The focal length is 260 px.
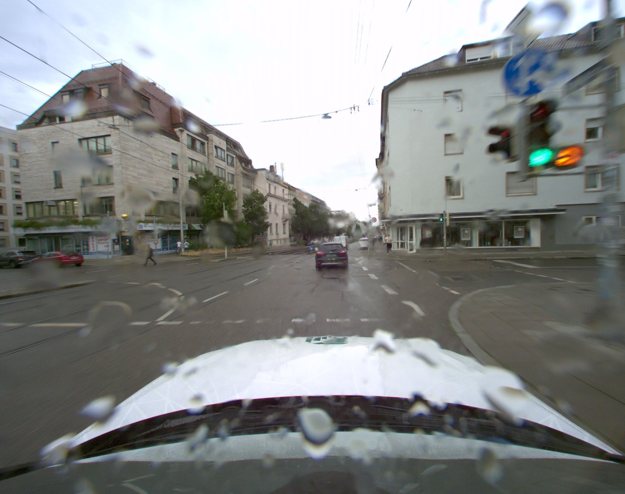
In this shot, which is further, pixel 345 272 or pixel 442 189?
pixel 442 189

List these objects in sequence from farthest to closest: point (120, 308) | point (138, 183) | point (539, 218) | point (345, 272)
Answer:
point (138, 183), point (539, 218), point (345, 272), point (120, 308)

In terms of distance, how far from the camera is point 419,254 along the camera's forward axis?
758 inches

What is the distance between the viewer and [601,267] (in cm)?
331

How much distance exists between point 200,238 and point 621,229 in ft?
135

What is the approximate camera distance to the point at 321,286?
8783mm

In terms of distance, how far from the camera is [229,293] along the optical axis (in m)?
8.15

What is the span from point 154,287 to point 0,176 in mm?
60480

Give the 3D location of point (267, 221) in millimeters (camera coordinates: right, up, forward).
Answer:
(-8941, 5112, 51900)

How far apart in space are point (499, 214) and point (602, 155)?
16248mm

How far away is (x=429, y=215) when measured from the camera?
18011 millimetres

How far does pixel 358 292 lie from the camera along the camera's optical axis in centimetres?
759

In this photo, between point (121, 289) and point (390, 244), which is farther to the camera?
point (390, 244)

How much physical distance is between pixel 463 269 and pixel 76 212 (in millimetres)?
37339

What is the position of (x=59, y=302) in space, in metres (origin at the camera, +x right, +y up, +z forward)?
(-6.83, -1.46, 7.30)

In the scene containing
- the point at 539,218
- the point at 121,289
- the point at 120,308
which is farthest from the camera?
the point at 539,218

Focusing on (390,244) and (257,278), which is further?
(390,244)

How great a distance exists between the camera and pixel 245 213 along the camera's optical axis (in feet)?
173

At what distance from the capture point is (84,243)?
29107 mm

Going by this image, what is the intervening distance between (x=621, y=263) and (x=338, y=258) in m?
10.3

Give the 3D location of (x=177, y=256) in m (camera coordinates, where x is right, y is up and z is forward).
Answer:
(-14.55, -1.02, 28.58)

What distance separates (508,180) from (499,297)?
52.4 ft

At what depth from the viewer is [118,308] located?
6.60 metres
